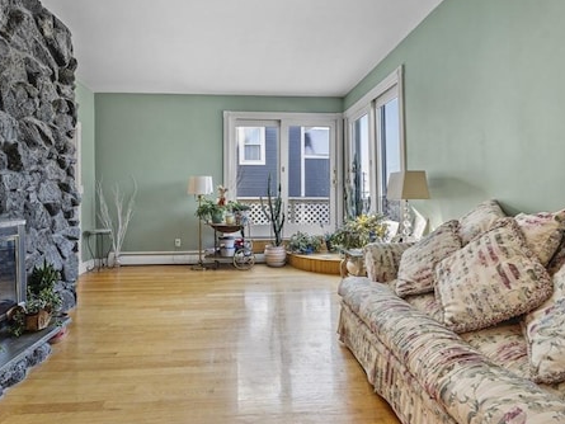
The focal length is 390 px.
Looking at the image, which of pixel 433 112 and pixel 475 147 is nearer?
pixel 475 147

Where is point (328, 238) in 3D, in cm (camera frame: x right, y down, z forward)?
(69, 39, 609)

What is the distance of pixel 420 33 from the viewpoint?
3622 millimetres

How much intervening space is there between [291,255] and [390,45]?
311cm

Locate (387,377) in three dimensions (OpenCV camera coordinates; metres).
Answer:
(0.51, 0.80, 1.97)

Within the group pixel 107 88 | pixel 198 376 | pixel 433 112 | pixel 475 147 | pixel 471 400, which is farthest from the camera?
pixel 107 88

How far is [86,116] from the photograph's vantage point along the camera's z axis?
217 inches

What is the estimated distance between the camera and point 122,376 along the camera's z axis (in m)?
2.32

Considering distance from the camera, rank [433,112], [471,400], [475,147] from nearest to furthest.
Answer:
1. [471,400]
2. [475,147]
3. [433,112]

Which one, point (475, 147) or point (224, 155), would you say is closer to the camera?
point (475, 147)

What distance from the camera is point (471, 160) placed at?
2.96m

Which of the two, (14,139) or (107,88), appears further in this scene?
(107,88)

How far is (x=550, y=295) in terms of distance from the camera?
1.68 meters

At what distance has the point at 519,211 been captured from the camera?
2469 mm

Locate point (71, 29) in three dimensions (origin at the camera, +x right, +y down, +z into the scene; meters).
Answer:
(-2.00, -1.73, 3.58)

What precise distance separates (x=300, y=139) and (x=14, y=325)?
4.74 metres

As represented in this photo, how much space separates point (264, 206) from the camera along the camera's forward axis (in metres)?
6.33

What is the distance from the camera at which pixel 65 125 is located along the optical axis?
3374 mm

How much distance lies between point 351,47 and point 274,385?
3.47m

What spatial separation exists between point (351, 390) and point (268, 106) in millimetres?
4826

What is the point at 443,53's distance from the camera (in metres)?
3.26

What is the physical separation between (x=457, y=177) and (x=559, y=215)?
50.2 inches

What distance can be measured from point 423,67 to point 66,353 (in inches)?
146
